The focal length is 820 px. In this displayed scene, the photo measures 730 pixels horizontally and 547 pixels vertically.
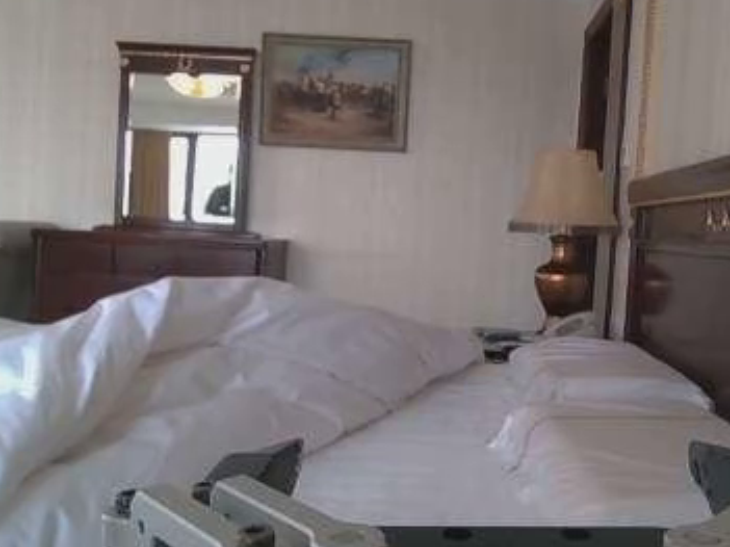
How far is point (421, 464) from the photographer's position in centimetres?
147.1

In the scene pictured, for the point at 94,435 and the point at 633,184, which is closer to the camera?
the point at 94,435

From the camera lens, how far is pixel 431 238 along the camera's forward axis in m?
4.45

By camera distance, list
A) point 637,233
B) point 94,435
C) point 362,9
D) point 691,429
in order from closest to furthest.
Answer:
point 94,435
point 691,429
point 637,233
point 362,9

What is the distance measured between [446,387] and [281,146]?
2642mm

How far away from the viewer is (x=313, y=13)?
175.29 inches

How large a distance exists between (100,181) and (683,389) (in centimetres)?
366.0

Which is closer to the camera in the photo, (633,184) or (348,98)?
(633,184)

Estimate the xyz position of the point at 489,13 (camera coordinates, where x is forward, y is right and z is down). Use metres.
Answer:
(4.351, 0.680, -1.412)

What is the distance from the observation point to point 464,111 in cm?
439.3

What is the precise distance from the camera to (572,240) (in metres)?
3.10

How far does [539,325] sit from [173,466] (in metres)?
3.50

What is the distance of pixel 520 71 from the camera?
14.266 feet

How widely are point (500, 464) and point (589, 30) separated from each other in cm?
322.3

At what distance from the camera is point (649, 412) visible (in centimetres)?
143.2

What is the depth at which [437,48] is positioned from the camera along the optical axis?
4391 mm

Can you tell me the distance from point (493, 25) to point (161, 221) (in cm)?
209.6

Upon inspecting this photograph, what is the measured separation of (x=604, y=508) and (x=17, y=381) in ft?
2.41

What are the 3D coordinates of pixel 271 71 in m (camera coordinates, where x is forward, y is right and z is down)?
(4.484, -0.495, -1.095)

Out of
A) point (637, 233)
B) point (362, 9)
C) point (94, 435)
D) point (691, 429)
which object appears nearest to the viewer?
point (94, 435)

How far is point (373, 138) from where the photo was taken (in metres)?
4.45

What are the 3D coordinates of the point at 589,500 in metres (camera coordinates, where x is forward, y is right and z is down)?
(0.990, 0.280, 0.283)

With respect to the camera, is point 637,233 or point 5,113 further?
point 5,113
